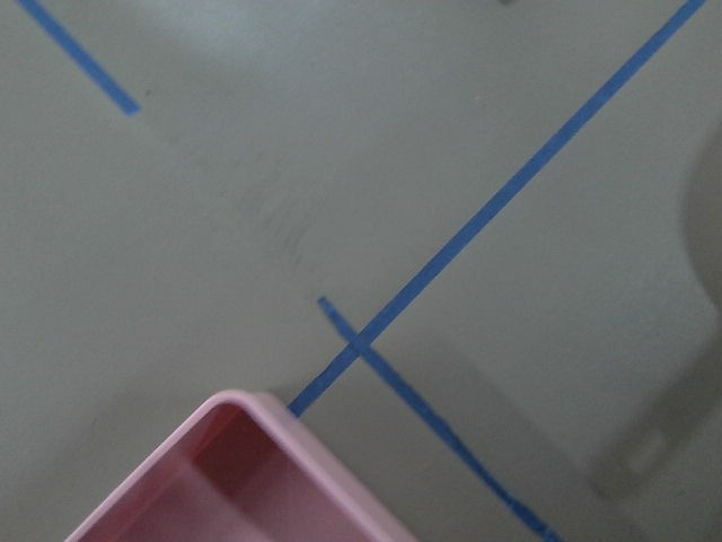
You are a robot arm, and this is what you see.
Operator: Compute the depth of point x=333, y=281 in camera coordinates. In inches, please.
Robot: Roughly 13.1 in
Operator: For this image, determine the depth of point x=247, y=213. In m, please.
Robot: Roughly 0.335 m
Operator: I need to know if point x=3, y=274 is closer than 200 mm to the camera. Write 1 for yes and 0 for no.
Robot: 0
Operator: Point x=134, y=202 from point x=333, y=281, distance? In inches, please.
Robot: Roughly 5.3 in
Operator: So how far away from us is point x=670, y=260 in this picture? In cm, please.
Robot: Roughly 35.0 cm
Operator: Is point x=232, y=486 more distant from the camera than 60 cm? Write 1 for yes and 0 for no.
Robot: 0
